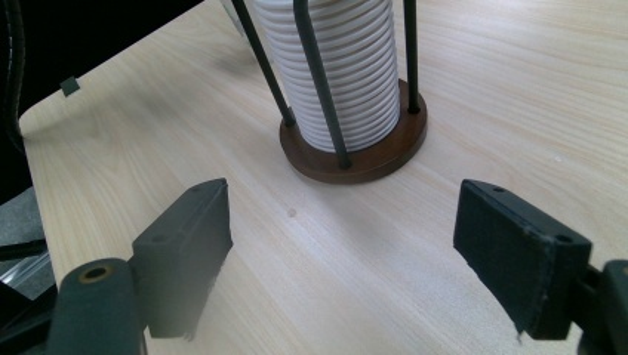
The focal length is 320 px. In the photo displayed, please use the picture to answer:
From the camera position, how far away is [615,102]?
0.198 metres

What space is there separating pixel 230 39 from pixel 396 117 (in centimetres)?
26.6

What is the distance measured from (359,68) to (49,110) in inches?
16.75

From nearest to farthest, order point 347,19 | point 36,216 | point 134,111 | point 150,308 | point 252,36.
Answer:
point 150,308 → point 347,19 → point 252,36 → point 134,111 → point 36,216

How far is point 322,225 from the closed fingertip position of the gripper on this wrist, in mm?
89

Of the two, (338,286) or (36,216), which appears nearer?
(338,286)

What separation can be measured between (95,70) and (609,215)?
0.552 metres

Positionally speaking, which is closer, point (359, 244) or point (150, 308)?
point (150, 308)

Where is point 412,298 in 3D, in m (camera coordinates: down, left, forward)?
(0.061, -0.049, 0.160)

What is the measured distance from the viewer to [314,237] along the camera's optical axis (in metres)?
0.195

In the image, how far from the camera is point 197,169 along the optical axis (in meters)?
0.259

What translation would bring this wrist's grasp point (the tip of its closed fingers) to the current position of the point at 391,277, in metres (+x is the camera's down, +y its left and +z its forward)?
(0.046, -0.032, 0.056)

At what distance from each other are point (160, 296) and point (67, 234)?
24.7cm

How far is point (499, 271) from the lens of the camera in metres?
0.079

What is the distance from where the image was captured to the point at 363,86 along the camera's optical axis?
0.178 m

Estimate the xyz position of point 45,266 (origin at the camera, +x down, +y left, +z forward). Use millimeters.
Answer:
(303, 901, 1073)

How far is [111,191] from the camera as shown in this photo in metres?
0.271

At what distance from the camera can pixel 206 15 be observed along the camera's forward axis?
0.453 metres

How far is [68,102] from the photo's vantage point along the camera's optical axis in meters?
0.399

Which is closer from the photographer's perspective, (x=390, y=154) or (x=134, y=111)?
(x=390, y=154)

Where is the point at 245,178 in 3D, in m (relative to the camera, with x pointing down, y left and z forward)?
(0.001, 0.051, 0.240)

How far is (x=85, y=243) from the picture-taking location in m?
0.242

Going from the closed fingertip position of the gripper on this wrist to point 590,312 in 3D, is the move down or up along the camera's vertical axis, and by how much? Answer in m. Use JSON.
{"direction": "down", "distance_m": 0.019}

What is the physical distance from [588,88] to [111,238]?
1.140ft

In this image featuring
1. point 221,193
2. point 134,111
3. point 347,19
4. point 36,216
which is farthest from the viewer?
point 36,216

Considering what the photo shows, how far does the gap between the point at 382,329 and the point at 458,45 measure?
23.6 cm

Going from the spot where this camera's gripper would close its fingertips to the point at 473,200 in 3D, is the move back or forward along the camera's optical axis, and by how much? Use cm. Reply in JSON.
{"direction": "back", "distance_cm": 2.5}
